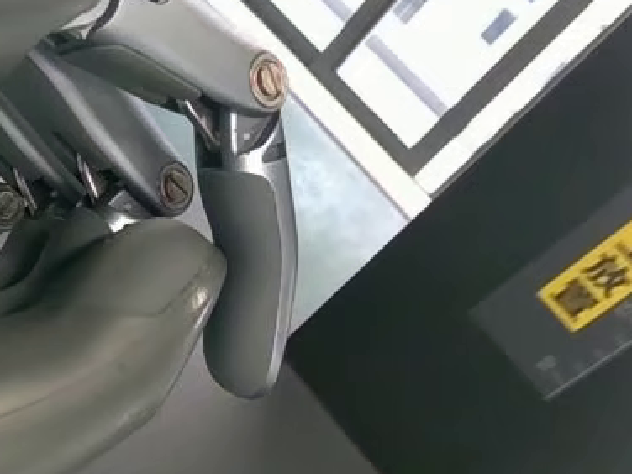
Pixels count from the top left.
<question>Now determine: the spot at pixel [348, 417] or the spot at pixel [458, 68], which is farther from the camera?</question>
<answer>spot at pixel [458, 68]</answer>
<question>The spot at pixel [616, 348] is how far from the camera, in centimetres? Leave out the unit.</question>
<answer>28.8</answer>
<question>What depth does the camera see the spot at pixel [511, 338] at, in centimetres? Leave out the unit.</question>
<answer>30.4</answer>
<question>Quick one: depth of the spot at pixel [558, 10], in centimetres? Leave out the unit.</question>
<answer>199.0</answer>
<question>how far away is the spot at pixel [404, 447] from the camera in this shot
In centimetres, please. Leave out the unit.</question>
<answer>33.6</answer>
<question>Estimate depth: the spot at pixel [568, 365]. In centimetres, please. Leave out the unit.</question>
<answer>29.6</answer>
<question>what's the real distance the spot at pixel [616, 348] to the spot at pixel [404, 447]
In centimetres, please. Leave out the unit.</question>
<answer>10.2</answer>
